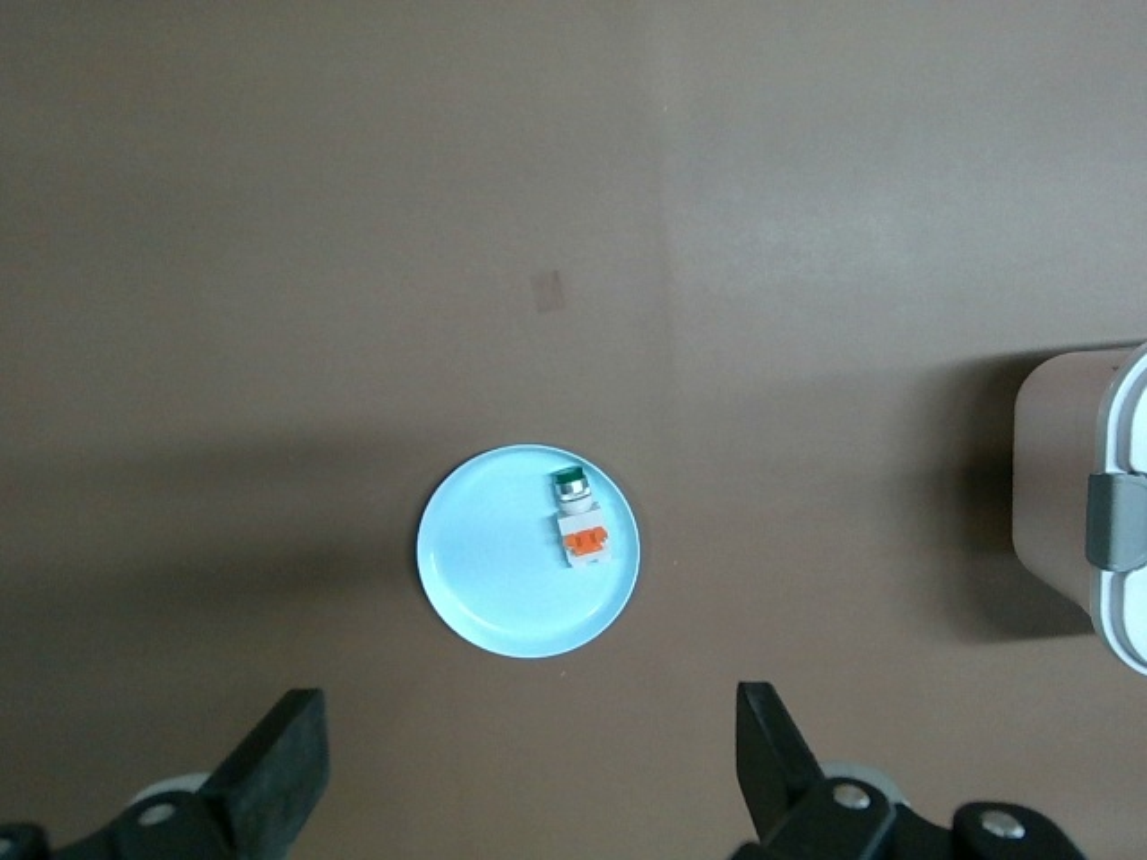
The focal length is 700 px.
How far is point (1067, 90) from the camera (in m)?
0.545
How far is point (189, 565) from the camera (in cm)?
58.5
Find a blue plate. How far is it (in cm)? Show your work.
Position in the image: (499, 581)
Opposite edges: (418, 550), (638, 550)
Size in the image = 638 - 418 = 220 px
True size ≈ 18.3 cm
Depth = focal length × true size / size in the image = 700 × 18.3 / 220 = 58.2 cm
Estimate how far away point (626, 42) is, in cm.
53.0
